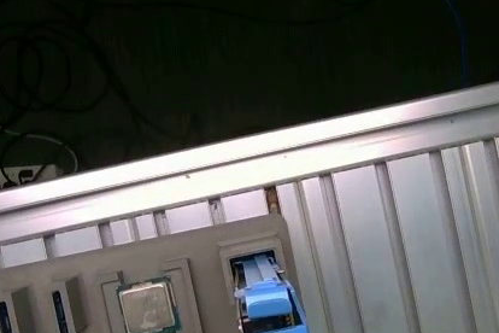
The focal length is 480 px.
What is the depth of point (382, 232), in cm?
33.7
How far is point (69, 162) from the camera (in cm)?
115.6
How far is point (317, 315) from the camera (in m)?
0.34
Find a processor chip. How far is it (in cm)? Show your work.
Position in the image: (147, 308)
Opposite edges: (122, 314), (172, 304)
Size in pixels = sqrt((172 - 122)^2 + (314 - 304)^2) = 51 px
Real size: about 3.5 cm
Depth = focal length * real size / size in pixels = 480 * 3.5 / 51 = 32.9 cm
